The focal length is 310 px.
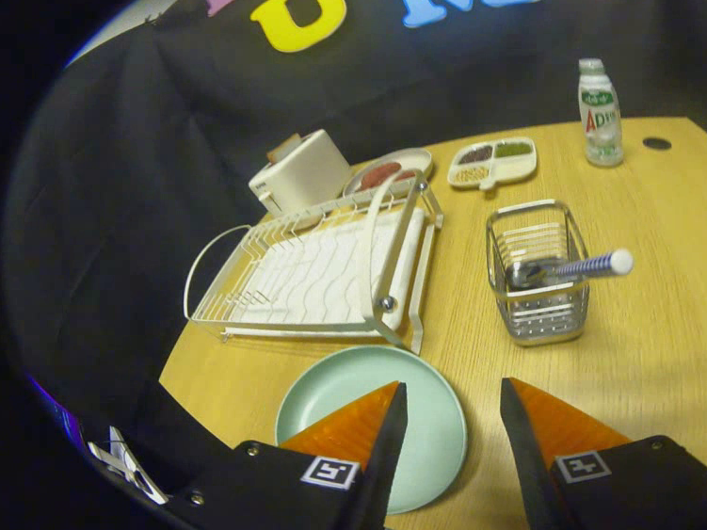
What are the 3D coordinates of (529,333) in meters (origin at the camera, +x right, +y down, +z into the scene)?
(0.143, 0.068, 0.221)

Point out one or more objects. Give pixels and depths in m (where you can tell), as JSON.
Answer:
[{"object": "dish rack", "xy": [319, 266], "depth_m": 0.504}, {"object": "plate", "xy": [424, 435], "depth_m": 0.226}, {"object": "wire basket", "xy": [538, 285]}, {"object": "bottle", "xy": [600, 113], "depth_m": 0.265}]

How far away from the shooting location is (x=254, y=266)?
64.5 cm

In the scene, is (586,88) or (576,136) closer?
(586,88)

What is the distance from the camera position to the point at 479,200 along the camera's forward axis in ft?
1.391

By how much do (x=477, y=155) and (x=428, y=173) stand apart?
100 mm

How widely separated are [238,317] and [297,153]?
1.252 ft

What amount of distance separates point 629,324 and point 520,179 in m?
0.316

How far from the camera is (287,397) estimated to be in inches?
12.24

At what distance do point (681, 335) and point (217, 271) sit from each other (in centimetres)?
120.6

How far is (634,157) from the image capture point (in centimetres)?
30.1

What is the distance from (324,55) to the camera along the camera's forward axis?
62.9cm

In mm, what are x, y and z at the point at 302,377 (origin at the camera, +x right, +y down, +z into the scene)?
(-64, 137, 318)

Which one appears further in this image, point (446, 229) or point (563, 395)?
point (446, 229)

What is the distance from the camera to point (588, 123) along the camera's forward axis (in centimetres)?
29.4

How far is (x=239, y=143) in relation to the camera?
37.15 inches

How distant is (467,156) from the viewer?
0.522m

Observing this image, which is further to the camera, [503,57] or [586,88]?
[503,57]
